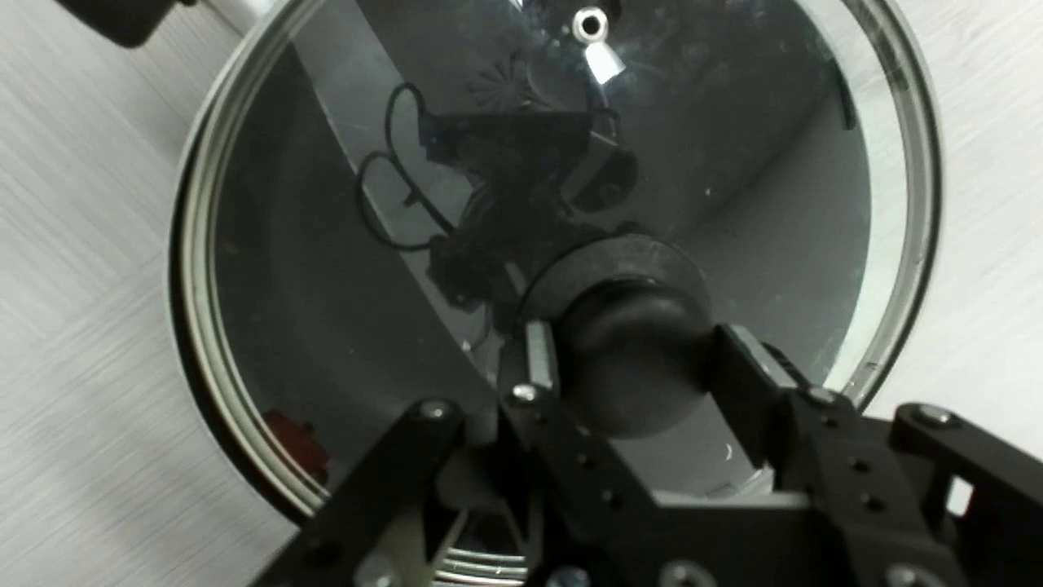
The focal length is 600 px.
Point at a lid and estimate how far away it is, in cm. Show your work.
Location: (443, 139)
Edges: (179, 256), (930, 256)
Size in pixels = 930 - 179 = 751 px
Actual size ≈ 26.4 cm
Depth = focal length * actual size / size in pixels = 600 * 26.4 / 751 = 21.1 cm
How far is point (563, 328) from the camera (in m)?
0.16
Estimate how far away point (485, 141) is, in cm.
19.9
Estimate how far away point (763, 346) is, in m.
0.16
